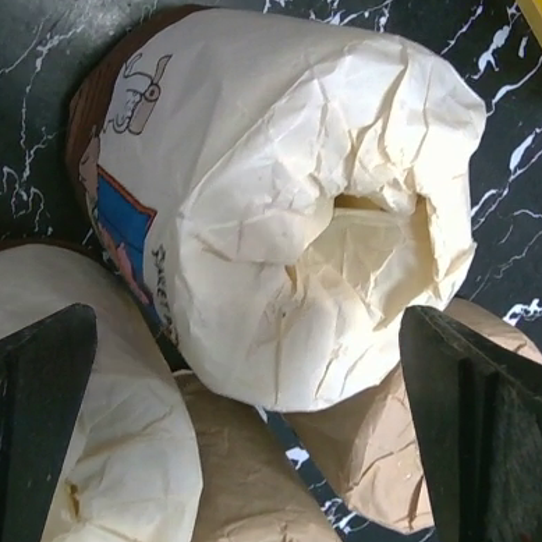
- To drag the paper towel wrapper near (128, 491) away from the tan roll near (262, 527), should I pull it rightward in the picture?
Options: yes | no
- no
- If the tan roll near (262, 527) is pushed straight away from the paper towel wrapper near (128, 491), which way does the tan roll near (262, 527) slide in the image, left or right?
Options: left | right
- right
